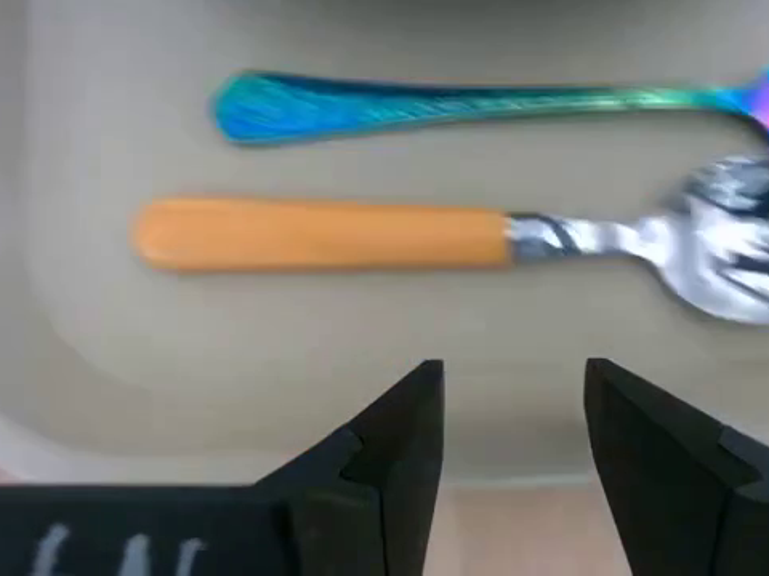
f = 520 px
Q: Suppose the blue fork at pixel (x=492, y=103) is dragged straight away from the orange-handled spoon at pixel (x=334, y=234). Which way does it move in the camera's view, left or right?
A: right
Q: Tap the blue fork at pixel (x=492, y=103) on its side nearest the orange-handled spoon at pixel (x=334, y=234). Does it scoot right or left as the camera sees it?
A: right
